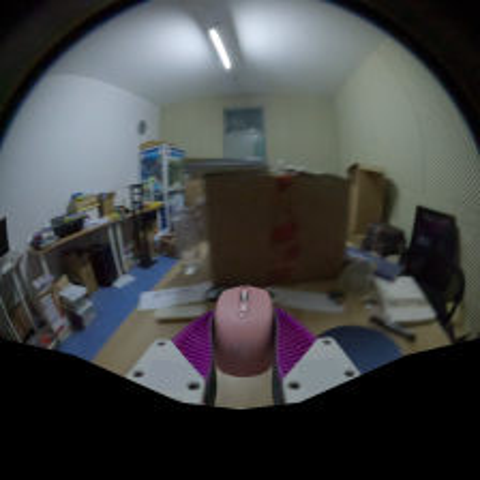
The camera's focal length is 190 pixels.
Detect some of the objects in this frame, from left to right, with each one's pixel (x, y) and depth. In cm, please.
1. cardboard box: [106, 202], 193.4 cm
2. clear plastic bottle: [185, 223], 57.2 cm
3. white paper sheet: [189, 294], 49.7 cm
4. cardboard box: [264, 230], 48.1 cm
5. white paper sheet: [311, 301], 44.2 cm
6. cardboard box: [367, 187], 170.4 cm
7. dark blue mouse pad: [369, 350], 24.0 cm
8. black backpack: [384, 238], 140.3 cm

